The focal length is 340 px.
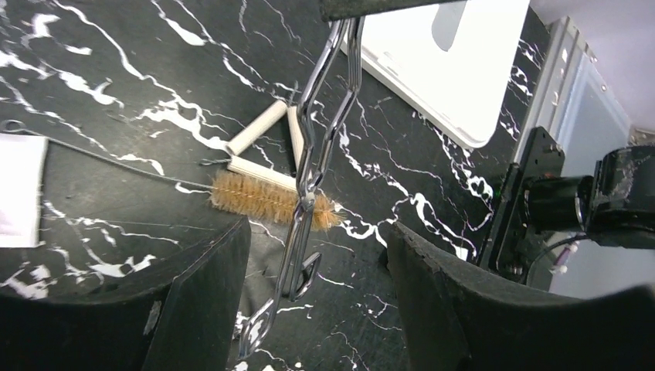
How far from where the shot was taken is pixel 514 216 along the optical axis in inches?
14.73

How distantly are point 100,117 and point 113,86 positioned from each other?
0.02 m

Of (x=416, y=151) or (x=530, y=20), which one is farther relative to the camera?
(x=530, y=20)

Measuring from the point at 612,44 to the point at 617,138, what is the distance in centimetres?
15.5

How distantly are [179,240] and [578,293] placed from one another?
0.51 m

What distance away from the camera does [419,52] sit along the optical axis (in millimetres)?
314

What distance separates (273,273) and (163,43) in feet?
0.57

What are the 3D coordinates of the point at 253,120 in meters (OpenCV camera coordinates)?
(-0.050, -0.050, 0.245)

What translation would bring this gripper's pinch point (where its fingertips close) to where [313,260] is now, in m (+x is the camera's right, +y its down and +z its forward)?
(-0.003, 0.037, 0.109)

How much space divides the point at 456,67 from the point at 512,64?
0.423ft

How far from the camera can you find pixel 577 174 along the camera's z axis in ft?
1.53

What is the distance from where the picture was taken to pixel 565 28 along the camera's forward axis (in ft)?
1.55

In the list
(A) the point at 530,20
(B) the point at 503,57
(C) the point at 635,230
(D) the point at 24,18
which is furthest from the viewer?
(A) the point at 530,20

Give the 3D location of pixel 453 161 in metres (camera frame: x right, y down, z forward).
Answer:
(0.137, -0.028, 0.345)

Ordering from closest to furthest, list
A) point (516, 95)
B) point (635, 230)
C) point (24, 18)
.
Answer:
point (24, 18) → point (635, 230) → point (516, 95)

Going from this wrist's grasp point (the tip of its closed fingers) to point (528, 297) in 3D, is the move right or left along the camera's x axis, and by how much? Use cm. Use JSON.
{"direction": "right", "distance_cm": 4.4}

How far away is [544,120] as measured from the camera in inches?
17.18

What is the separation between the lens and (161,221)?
0.691ft

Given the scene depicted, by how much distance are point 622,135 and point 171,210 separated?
69.4 cm

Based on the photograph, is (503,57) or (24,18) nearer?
(24,18)

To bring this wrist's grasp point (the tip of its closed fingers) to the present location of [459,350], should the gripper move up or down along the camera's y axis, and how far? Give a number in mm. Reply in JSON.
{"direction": "down", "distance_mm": 17}

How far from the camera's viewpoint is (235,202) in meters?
0.22

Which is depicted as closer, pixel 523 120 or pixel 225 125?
pixel 225 125

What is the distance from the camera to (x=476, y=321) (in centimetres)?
6.4

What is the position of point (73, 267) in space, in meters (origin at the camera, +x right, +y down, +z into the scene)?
(-0.141, 0.044, 0.187)

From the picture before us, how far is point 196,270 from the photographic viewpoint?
8.9 centimetres

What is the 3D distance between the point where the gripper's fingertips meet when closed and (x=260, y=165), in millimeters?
111
